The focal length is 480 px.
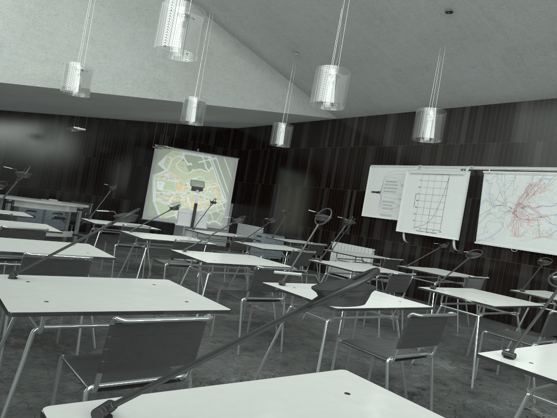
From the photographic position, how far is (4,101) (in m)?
8.53

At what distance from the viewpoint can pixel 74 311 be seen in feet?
5.84

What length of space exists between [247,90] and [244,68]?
1.25ft

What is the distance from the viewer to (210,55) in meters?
8.37

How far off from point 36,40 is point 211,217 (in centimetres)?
585

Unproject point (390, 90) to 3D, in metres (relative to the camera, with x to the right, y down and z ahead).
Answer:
(1.94, -2.04, 8.31)

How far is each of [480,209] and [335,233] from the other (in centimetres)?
316

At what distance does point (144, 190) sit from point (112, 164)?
39.3 inches

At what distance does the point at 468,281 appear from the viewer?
5.78m

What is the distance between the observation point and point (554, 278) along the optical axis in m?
2.28

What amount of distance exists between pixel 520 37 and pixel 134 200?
29.6 feet

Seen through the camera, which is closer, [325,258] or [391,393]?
[391,393]

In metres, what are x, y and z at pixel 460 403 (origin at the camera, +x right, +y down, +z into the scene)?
(1.27, 1.35, 3.35)

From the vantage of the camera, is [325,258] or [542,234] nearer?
[542,234]

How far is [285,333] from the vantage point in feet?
15.0

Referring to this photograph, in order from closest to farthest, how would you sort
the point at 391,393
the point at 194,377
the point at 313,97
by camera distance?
the point at 391,393, the point at 194,377, the point at 313,97

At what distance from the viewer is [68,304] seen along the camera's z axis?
73.2 inches

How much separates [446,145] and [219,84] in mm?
4032

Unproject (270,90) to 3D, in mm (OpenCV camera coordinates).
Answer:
(-160, -2258, 9163)

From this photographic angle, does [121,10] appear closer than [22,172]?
No

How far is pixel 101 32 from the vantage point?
23.8ft

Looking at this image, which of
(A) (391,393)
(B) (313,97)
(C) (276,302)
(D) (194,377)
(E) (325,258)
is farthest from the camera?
(E) (325,258)

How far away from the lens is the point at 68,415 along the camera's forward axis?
38.9 inches
